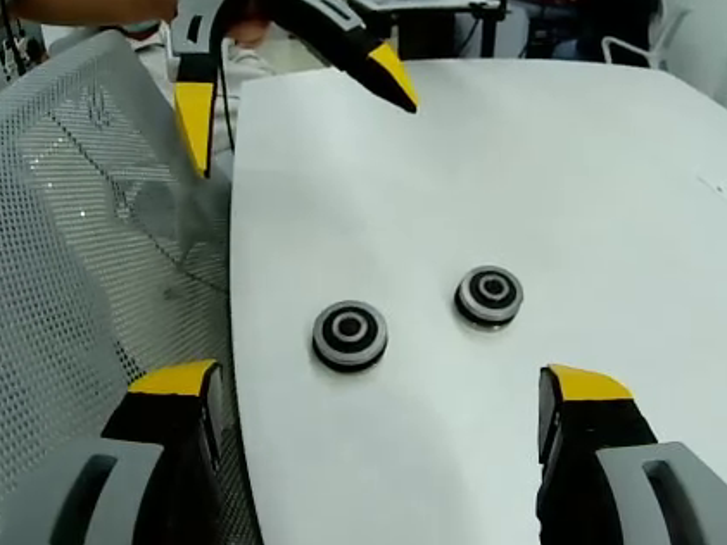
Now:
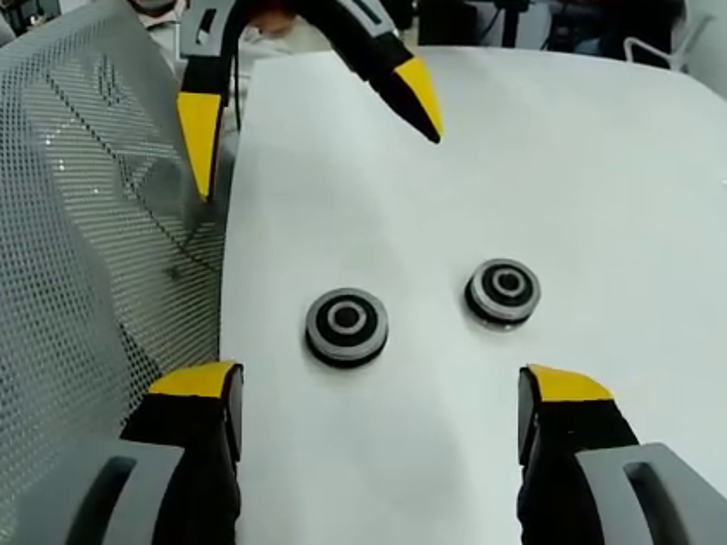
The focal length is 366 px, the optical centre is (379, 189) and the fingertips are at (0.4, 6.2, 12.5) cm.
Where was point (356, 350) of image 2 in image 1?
[360, 355]
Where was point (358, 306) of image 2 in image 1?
[359, 316]
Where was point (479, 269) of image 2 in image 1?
[466, 276]
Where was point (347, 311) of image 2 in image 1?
[350, 321]
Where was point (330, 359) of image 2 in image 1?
[336, 365]
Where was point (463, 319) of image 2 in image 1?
[454, 323]
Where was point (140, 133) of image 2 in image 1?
[133, 154]
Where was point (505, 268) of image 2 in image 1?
[490, 274]
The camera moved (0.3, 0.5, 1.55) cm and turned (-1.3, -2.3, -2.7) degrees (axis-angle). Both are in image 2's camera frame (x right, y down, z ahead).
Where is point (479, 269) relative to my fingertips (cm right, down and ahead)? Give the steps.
In image 1: (466, 276)
Lens distortion: small
With the camera's turn undone = (466, 276) rotated by (1.3, 2.3, 2.7) degrees = (477, 272)
Parallax in y = 272 − 269 = 3 px, too small to triangulate
Depth ≈ 20.3 cm
Right of the camera ≈ 5.8 cm
Down from the camera ≈ 4.7 cm
From the fingertips = (right, down, depth) − fingertips = (5.8, 4.7, 20.3) − (0.4, 6.2, 12.5) = (5.4, -1.5, 7.8) cm
Between the fingers? no
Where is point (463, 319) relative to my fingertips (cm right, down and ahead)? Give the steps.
In image 1: (454, 323)
Lens distortion: small
With the camera's turn undone = (454, 323) rotated by (1.3, 2.3, 2.7) degrees = (463, 318)
Parallax in y = 318 − 319 = -1 px, too small to triangulate
Depth ≈ 19.6 cm
Right of the camera ≈ 4.8 cm
Down from the camera ≈ 7.5 cm
From the fingertips = (right, down, depth) − fingertips = (4.8, 7.5, 19.6) − (0.4, 6.2, 12.5) = (4.4, 1.3, 7.1) cm
Between the fingers? no
